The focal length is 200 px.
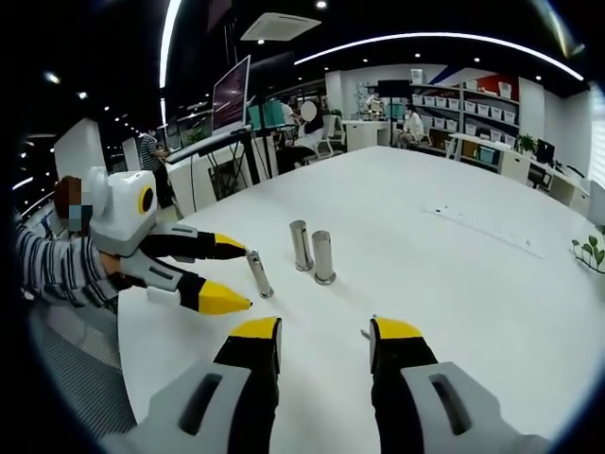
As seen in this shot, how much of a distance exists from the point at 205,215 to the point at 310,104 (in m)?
2.297

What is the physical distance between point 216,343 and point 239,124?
56.8cm

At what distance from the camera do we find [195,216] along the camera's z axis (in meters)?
0.451

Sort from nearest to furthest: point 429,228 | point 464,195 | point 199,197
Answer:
point 429,228
point 464,195
point 199,197

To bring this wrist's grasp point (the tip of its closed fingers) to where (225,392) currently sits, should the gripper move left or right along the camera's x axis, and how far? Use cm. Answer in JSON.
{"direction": "left", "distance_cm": 3.3}

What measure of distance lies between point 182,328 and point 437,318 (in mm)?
292

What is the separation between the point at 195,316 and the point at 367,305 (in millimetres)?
207

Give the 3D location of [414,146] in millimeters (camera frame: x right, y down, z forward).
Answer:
(1990, -1706, 3387)

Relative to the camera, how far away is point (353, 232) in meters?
0.324

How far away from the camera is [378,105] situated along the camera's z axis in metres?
3.575

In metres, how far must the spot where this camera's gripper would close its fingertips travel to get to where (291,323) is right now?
0.081

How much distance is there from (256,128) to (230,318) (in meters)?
1.869

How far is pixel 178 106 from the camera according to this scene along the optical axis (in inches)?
135.25

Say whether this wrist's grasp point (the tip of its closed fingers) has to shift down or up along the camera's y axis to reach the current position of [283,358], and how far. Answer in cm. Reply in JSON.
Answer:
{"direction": "down", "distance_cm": 5.7}

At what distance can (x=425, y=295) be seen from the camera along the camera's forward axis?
7.84 inches

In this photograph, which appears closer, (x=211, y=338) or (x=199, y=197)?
(x=211, y=338)

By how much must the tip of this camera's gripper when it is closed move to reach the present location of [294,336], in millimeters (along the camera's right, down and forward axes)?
(-24, 42, 54)

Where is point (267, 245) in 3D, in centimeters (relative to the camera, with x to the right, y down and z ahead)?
(-7.7, 2.2, 31.6)

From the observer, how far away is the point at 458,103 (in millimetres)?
2940

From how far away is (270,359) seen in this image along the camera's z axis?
0.069m

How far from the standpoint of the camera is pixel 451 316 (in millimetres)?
167

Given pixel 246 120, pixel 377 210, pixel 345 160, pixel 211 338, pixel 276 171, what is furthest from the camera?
pixel 276 171

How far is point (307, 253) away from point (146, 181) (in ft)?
0.666

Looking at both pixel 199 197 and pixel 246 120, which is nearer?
pixel 246 120

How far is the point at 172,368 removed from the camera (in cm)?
13.6

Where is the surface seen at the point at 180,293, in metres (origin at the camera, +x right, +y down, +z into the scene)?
(-0.094, 0.043, 0.112)

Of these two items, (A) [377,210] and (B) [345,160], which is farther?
(B) [345,160]
